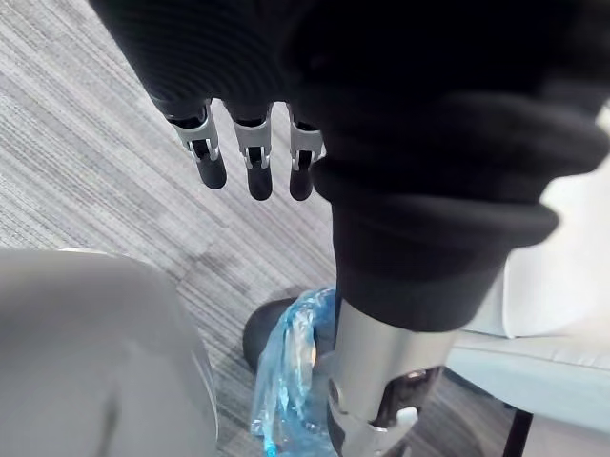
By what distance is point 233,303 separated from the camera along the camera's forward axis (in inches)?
23.03

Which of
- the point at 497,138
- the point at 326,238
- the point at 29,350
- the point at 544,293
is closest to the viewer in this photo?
the point at 497,138

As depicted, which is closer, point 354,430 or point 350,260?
point 350,260

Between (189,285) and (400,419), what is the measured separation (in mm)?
541

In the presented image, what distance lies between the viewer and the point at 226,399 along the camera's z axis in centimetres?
55.5

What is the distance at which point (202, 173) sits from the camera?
0.184 m

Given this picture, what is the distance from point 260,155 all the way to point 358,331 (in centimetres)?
13.7

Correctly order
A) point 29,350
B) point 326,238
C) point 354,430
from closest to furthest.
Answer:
1. point 354,430
2. point 29,350
3. point 326,238

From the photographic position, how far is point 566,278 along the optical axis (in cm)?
47.0

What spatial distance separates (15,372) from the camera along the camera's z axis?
0.153m

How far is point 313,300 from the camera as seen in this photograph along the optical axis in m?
0.391

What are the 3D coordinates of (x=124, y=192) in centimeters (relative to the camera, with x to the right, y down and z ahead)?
(-33.9, -8.0, 51.9)

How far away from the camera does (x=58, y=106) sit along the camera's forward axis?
490 millimetres

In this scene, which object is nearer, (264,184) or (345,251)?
(345,251)

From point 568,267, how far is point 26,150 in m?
0.905

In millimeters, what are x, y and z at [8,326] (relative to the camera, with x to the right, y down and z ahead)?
(-176, 51, 164)

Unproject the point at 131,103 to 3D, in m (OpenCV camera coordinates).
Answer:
(-0.341, -0.252, 0.542)

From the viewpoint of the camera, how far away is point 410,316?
0.198 feet

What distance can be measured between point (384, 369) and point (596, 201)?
2.246 ft

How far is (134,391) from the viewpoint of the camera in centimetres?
21.1

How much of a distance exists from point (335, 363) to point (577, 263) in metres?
0.581

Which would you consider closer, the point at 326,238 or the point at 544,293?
the point at 544,293

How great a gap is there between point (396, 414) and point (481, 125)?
7.3 centimetres
